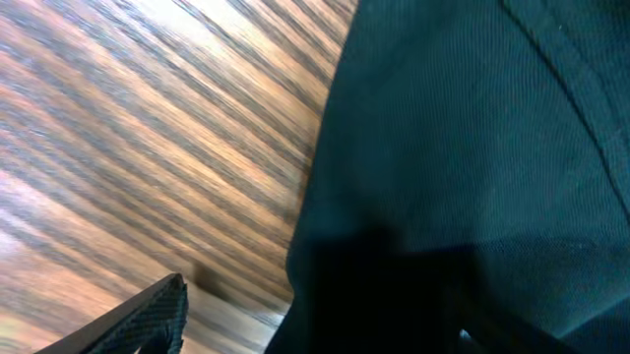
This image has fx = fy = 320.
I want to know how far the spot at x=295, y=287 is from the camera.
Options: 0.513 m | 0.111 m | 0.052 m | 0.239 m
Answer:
0.111 m
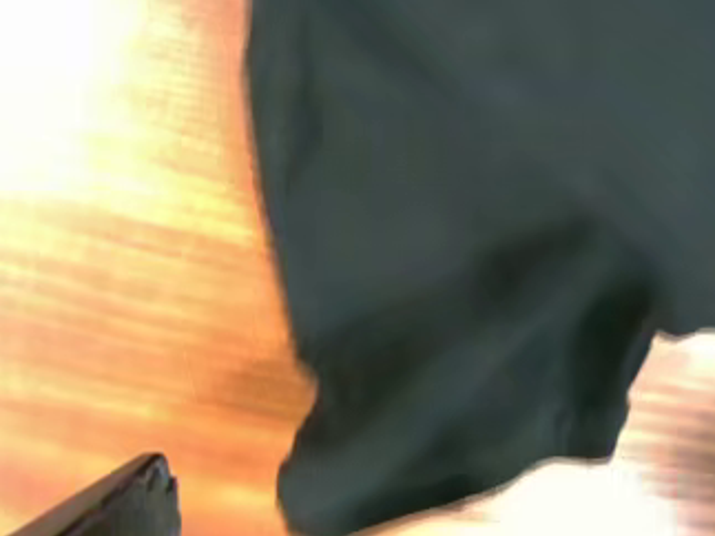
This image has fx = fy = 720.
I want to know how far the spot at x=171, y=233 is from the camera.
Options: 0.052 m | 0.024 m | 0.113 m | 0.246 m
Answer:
0.246 m
